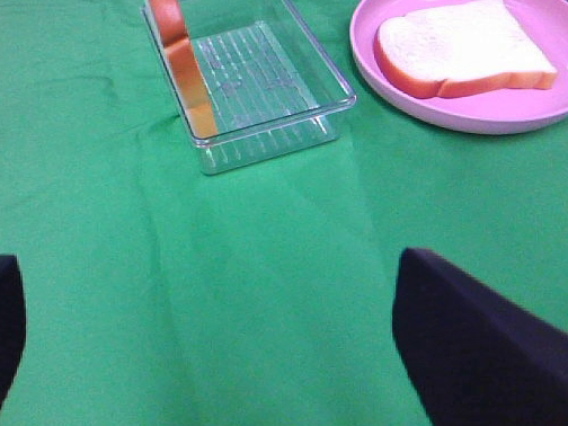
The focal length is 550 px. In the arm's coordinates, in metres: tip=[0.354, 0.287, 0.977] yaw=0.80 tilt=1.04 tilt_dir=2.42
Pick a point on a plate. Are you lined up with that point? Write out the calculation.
Plate: at (508, 109)
Going straight down, the gripper lands: below the picture
Error right in the picture ≈ 0.238 m
Error up in the picture ≈ 0.265 m
Picture right, in the arm's axes = (cos(yaw), sin(yaw)) = (cos(0.80), sin(0.80)) = (0.697, 0.717)
Picture up, in the arm's axes = (-sin(yaw), cos(yaw)) = (-0.717, 0.697)
Move = error right · picture right + error up · picture up = 0.238 · (0.697, 0.717) + 0.265 · (-0.717, 0.697) = (-0.024, 0.355) m
Goal = tip + move = (0.354, 0.287) + (-0.024, 0.355) = (0.330, 0.642) m
Length of the move = √((-0.024)² + 0.355²) = 0.356 m
Lined up (within 0.02 m)? 0.356 ≥ 0.02, so no
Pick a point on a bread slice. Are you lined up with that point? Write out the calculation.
Bread slice: at (459, 50)
Going straight down, the gripper lands: below the picture
Error right in the picture ≈ 0.209 m
Error up in the picture ≈ 0.323 m
Picture right, in the arm's axes = (cos(yaw), sin(yaw)) = (cos(0.80), sin(0.80)) = (0.697, 0.717)
Picture up, in the arm's axes = (-sin(yaw), cos(yaw)) = (-0.717, 0.697)
Move = error right · picture right + error up · picture up = 0.209 · (0.697, 0.717) + 0.323 · (-0.717, 0.697) = (-0.086, 0.375) m
Goal = tip + move = (0.354, 0.287) + (-0.086, 0.375) = (0.268, 0.662) m
Length of the move = √((-0.086)² + 0.375²) = 0.385 m
Lined up (within 0.02 m)? 0.385 ≥ 0.02, so no
